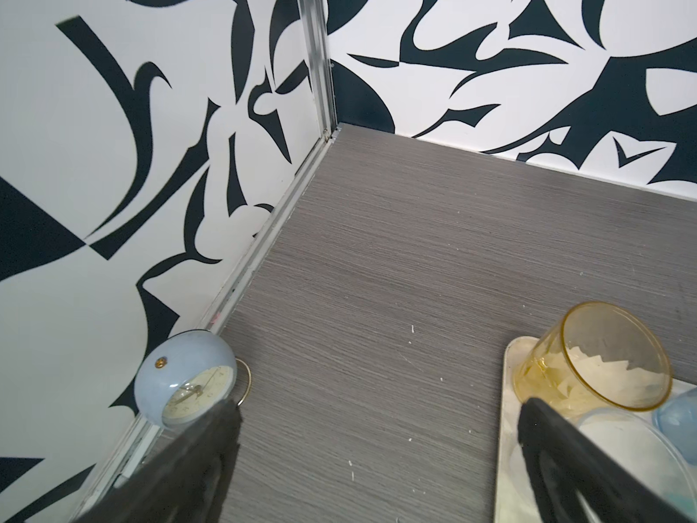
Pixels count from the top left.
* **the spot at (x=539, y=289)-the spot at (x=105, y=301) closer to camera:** The spot at (x=105, y=301)
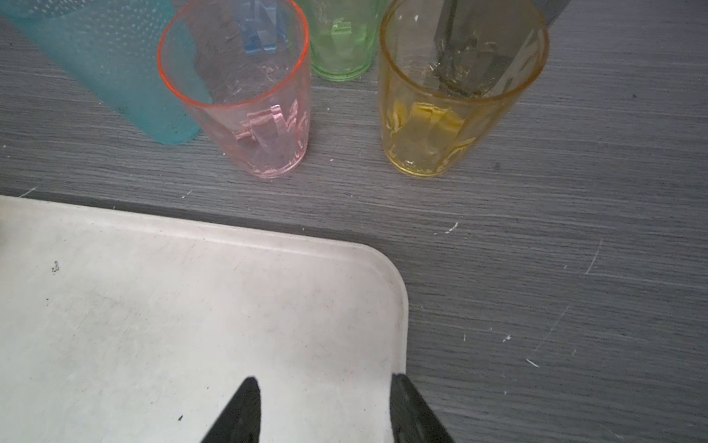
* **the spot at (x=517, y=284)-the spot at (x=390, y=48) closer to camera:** The spot at (x=390, y=48)
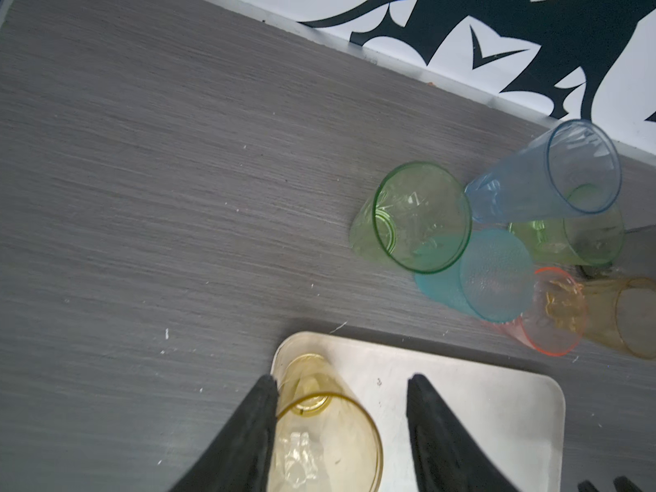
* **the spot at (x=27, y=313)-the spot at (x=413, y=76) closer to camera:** The spot at (x=27, y=313)
